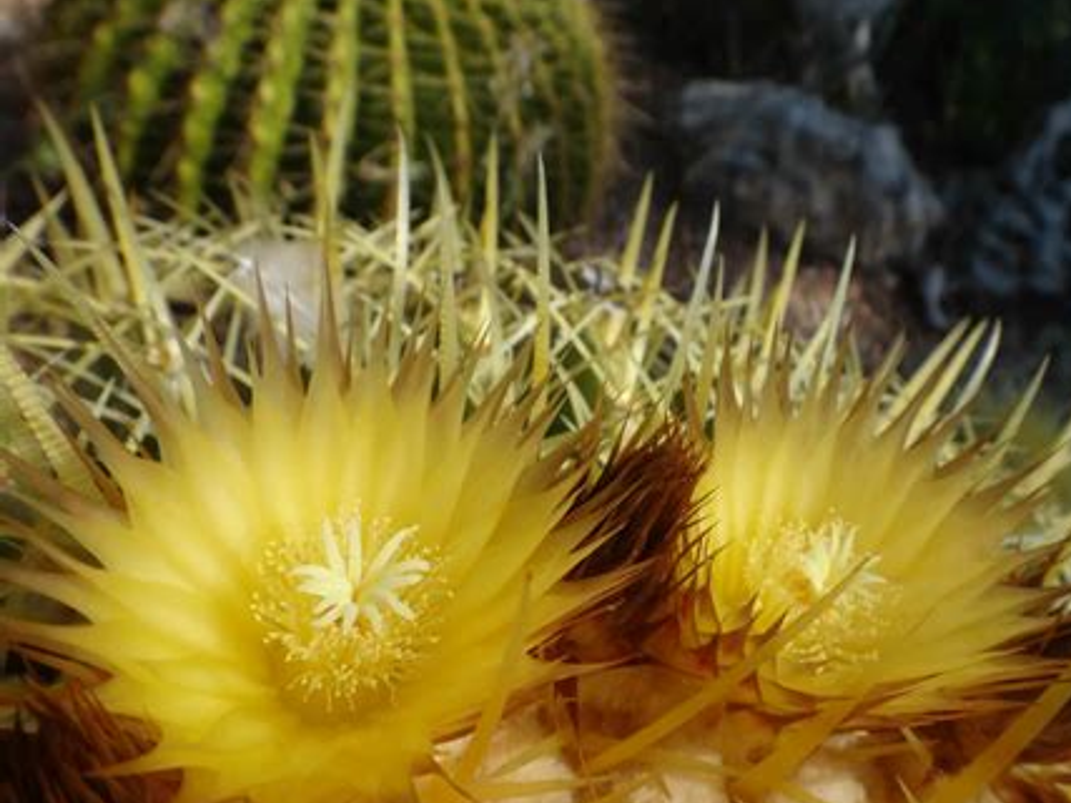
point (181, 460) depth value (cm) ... 22.2
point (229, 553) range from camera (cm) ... 22.5
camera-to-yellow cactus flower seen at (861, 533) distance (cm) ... 24.5
